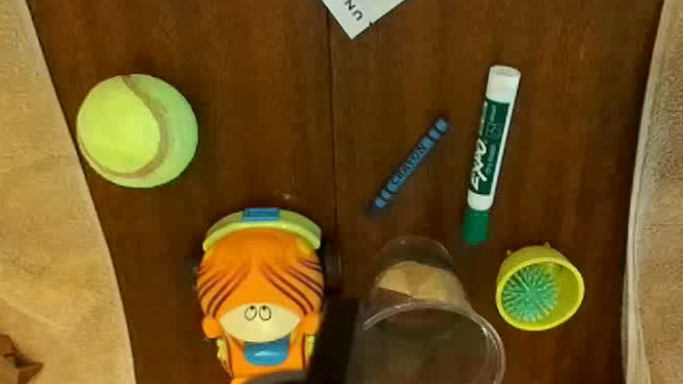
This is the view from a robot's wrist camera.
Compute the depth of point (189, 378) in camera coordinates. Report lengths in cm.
58.3 cm

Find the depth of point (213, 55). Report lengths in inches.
18.1 in

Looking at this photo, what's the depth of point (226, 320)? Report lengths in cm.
46.9 cm

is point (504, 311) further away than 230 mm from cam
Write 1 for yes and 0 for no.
1

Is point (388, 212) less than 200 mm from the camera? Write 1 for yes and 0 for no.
0

